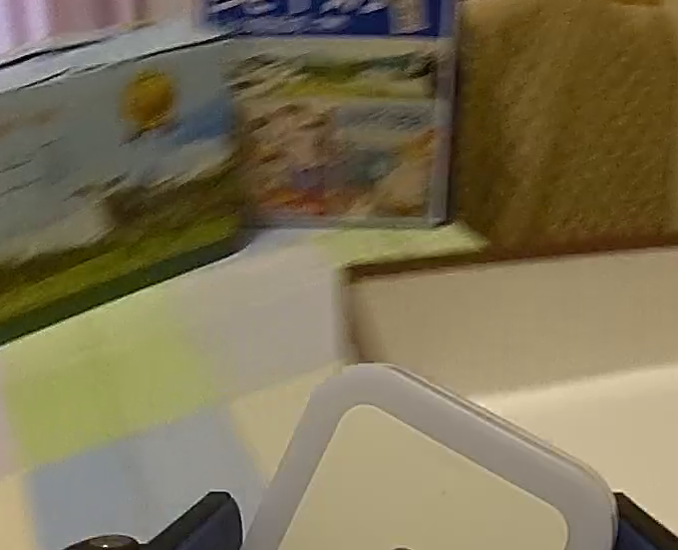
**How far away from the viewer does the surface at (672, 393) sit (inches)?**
around 19.7 in

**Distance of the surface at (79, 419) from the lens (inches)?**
around 19.4 in

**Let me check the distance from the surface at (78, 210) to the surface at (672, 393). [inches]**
around 18.5 in

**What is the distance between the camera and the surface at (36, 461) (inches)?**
around 18.0 in

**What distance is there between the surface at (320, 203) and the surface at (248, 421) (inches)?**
around 10.8 in

